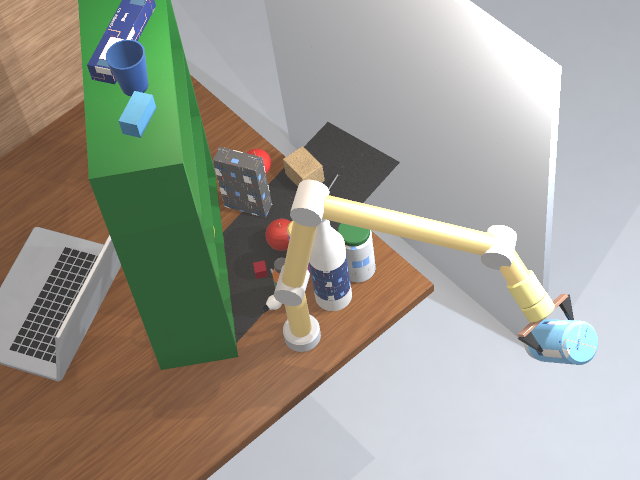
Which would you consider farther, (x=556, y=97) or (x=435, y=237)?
(x=556, y=97)

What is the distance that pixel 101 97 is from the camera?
8.312 ft

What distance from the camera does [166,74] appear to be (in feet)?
8.362

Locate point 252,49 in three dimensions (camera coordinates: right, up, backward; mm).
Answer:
(-199, 560, -4344)

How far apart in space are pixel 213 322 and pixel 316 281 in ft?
0.751

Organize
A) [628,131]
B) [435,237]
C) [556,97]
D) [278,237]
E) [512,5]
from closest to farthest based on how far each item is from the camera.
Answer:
[435,237], [556,97], [278,237], [628,131], [512,5]

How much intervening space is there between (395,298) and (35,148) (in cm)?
91.4

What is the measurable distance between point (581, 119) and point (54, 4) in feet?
5.266

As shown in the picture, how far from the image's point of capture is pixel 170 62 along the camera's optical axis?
2563 mm

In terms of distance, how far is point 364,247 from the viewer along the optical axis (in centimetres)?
293.9

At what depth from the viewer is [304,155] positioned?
3168 mm

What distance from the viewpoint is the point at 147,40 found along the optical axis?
2598 mm

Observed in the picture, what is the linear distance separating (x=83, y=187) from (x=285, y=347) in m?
0.625

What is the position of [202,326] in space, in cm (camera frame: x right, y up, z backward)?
(-22.7, -16.7, -285.6)

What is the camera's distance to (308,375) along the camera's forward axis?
2.930 metres

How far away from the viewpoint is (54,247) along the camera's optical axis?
3.150 m

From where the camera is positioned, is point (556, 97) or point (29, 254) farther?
point (29, 254)
